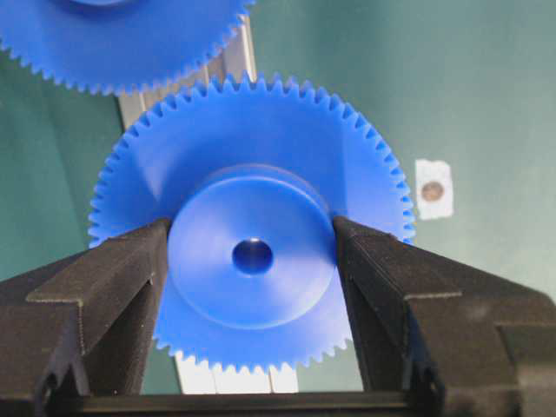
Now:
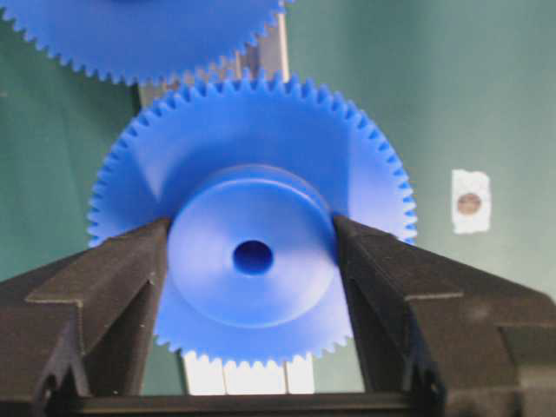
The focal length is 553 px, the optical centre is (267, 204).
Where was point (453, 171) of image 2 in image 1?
[417, 161]
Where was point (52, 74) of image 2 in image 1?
[42, 83]
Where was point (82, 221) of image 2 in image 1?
[75, 218]
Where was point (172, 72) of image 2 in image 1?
[144, 78]
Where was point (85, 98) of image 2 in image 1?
[73, 105]
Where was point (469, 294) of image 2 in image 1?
on the gripper
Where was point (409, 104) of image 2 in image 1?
[371, 100]
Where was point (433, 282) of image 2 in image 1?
on the gripper
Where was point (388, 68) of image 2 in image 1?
[350, 67]
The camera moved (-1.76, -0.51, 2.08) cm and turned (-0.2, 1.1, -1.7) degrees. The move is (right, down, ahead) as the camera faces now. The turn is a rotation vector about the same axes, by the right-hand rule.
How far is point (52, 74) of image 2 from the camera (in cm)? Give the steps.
Same point in image 1: (42, 83)
Lens distortion: small
With the camera's turn undone = (42, 83) rotated by (0.2, -1.1, 1.7) degrees = (33, 73)
Shift in x = 33 - 52 = -19 px
Pixels from centre = 33 - 267 = -234 px
Depth = (focal length * move right - pixels from centre * move ahead) / shift = (553 * (-1.76) - (-234) * 2.08) / (-19) = (-973.28 - (-486.72)) / (-19) = -486.56 / (-19) = 25.6 cm
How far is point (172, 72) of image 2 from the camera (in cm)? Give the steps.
Same point in image 1: (144, 78)
Lens distortion: small
With the camera's turn undone = (144, 78) rotated by (0.2, -1.1, 1.7) degrees = (137, 72)
Shift in x = 137 - 172 = -35 px
Pixels from centre = 137 - 267 = -130 px
Depth = (focal length * move right - pixels from centre * move ahead) / shift = (553 * (-1.76) - (-130) * 2.08) / (-35) = (-973.28 - (-270.4)) / (-35) = -702.88 / (-35) = 20.1 cm
